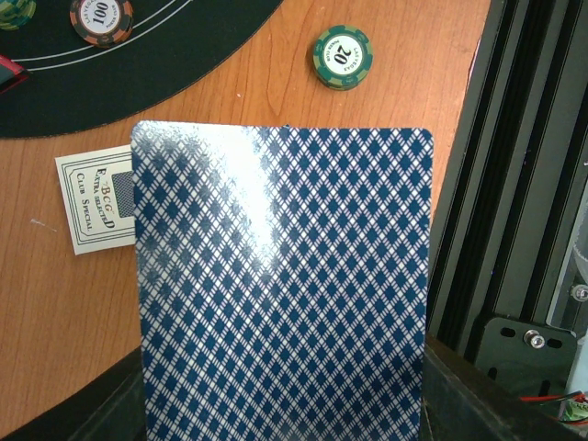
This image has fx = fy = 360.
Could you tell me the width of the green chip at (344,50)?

Around 4 centimeters

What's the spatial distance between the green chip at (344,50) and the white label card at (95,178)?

Around 18 centimeters

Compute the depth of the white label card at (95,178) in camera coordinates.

Around 23 centimeters

